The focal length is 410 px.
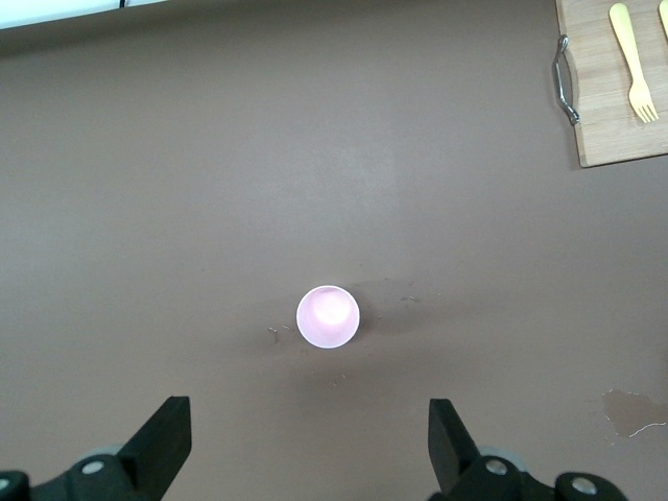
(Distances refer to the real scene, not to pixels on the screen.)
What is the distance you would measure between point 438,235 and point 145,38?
49.5 centimetres

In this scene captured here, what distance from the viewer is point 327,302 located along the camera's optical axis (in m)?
0.56

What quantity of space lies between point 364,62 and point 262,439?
0.55 metres

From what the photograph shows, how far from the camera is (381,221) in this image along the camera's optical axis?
56.3cm

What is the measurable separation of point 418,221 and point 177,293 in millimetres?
354

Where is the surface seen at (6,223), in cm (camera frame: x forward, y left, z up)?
(57.9, 47.8, 4.5)

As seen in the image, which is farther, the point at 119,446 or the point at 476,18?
the point at 119,446

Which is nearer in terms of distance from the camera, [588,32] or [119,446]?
[588,32]

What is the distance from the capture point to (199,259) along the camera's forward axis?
0.57 meters

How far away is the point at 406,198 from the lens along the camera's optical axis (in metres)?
0.56

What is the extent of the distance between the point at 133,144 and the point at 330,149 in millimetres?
280

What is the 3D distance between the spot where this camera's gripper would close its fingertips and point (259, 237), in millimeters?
426

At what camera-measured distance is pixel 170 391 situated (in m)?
0.58

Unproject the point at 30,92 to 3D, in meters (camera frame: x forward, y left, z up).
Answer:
(0.571, 0.436, 0.232)

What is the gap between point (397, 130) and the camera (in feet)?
1.83

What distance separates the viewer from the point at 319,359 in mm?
574

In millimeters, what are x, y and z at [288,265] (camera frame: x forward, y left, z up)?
(570, 68, -15)

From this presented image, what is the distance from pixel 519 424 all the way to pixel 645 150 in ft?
1.36

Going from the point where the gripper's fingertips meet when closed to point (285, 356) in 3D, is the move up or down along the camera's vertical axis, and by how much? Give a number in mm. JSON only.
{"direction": "down", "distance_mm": 82}

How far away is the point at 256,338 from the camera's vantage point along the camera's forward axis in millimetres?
575

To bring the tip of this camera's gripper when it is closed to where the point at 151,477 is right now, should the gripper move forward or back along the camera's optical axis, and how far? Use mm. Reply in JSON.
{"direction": "back", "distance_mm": 45}

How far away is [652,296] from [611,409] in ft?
0.55

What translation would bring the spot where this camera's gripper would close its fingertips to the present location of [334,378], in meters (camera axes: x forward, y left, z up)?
(0.410, -0.006, -0.113)

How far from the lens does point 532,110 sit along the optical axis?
0.55 meters
